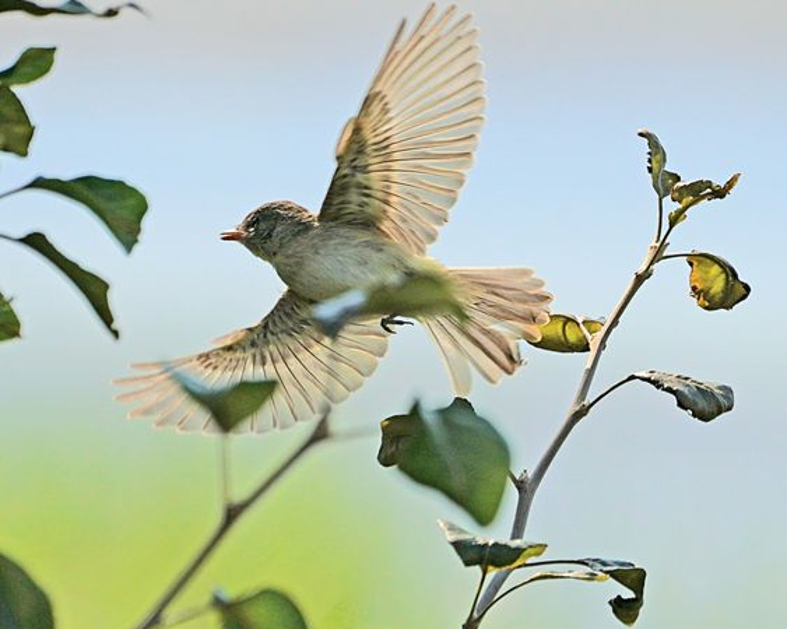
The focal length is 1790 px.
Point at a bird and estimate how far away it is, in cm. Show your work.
Position in the image: (369, 248)
Edge pixels: (243, 428), (478, 46)
Span in pixels = √((478 − 243)² + (428 − 46)²) = 448 px
True span ≈ 18.5 cm
Distance = focal length × true span ÷ span in pixels = 1790 × 18.5 ÷ 448 = 73.9 cm
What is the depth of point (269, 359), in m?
0.722
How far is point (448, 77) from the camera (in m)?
0.714
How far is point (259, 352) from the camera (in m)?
0.728
